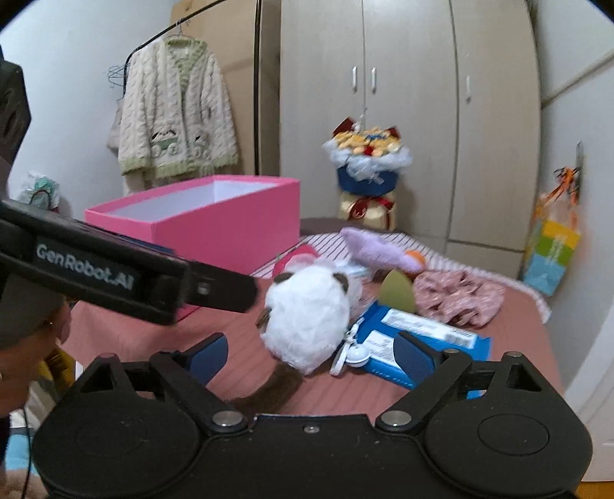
> Going by depth from the camera, is pixel column 283, row 92 the nearer one relative to pixel column 537, row 384?
a: No
b: Yes
a
> For this image, determine the depth of pixel column 267, row 277.
a: 38 centimeters
b: 67 centimeters
a
> From the camera's point of view, is pixel column 492, row 201 more than 56 centimeters away?
a: Yes
b: No
a
